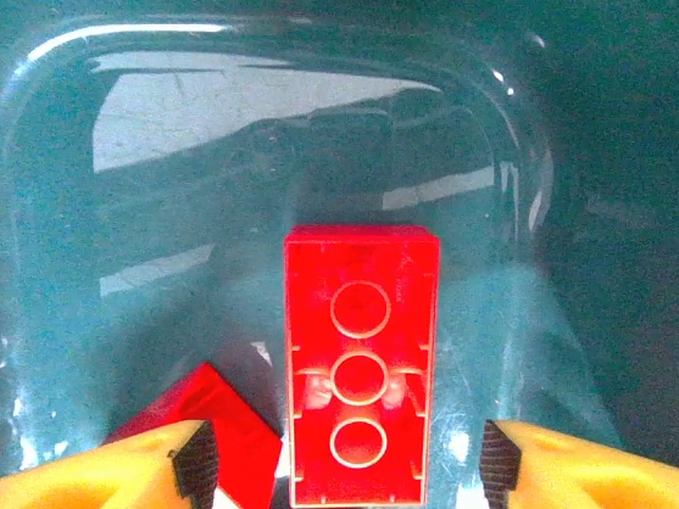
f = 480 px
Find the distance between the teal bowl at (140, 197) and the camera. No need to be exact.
12 centimeters
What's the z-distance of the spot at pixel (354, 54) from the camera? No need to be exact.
11 centimeters
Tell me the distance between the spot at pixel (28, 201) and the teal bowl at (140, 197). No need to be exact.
3 centimeters
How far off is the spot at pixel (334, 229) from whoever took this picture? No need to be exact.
11 centimeters
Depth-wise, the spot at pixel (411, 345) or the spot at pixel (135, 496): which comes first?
The spot at pixel (135, 496)
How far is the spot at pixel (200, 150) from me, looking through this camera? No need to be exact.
11 centimeters
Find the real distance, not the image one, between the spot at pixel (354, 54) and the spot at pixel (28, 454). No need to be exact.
14 centimeters
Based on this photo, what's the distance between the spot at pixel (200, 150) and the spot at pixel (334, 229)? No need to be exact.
4 centimeters
